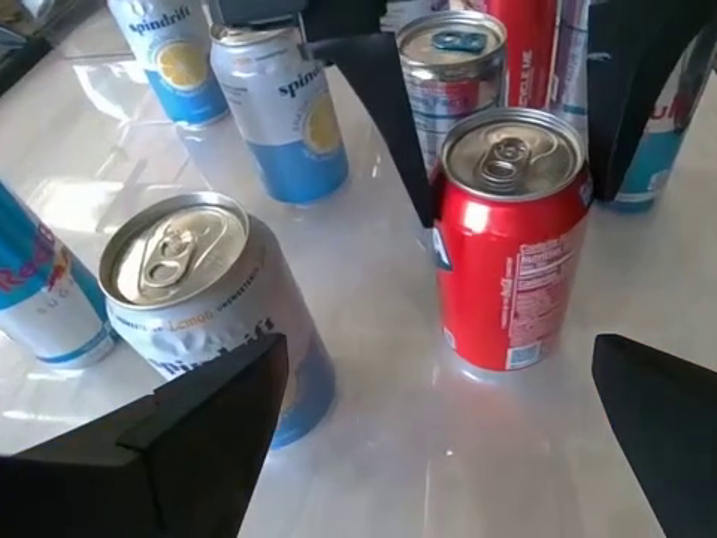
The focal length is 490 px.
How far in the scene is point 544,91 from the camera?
37.1 centimetres

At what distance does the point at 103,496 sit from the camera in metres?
0.054

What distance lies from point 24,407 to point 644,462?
0.332 metres

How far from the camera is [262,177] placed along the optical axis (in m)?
0.357

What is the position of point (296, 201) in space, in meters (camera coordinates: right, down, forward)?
(-0.044, -0.050, 0.359)

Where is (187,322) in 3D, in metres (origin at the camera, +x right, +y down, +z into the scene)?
(-0.057, 0.018, 0.169)

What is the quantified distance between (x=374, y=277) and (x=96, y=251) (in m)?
0.215

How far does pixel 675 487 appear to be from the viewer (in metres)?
0.075

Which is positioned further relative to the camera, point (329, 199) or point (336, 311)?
point (329, 199)

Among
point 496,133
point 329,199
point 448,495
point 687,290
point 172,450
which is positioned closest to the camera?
point 172,450

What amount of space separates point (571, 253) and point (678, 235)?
0.166m

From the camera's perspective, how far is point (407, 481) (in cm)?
23.2

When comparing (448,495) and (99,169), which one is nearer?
(448,495)

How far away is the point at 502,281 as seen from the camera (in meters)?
0.185

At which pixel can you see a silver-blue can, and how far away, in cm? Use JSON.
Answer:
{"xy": [199, 301], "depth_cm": 16.8}

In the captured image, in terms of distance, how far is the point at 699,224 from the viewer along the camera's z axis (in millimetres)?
293

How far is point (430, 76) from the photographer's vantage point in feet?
0.694

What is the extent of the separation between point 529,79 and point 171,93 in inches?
11.82
